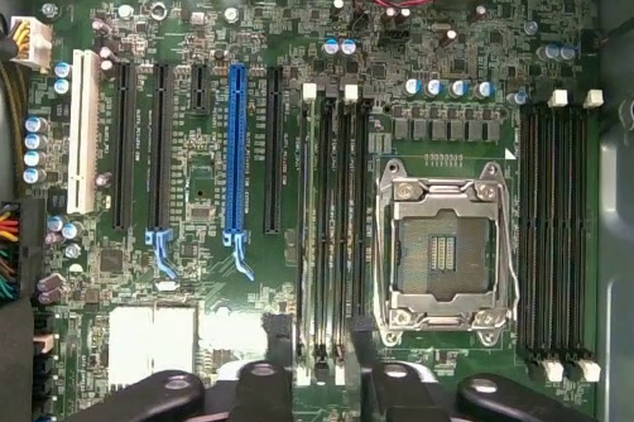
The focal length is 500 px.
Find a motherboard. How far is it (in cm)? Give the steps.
Position in the image: (263, 166)
Edge pixels: (49, 218), (597, 203)
Apparent size = √((597 - 49)² + (218 - 203)²) = 548 px
Real size ≈ 30.8 cm
Depth = focal length · real size / apparent size = 500 · 30.8 / 548 = 28.1 cm
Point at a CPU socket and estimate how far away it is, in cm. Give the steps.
Position in the image: (445, 276)
Edge pixels: (445, 329), (447, 178)
Apparent size = √((447 - 445)² + (329 - 178)²) = 151 px
Real size ≈ 8.4 cm
Depth = focal length · real size / apparent size = 500 · 8.4 / 151 = 27.8 cm
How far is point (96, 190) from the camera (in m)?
0.28
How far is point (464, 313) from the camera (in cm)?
27.7
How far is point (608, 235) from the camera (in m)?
0.28
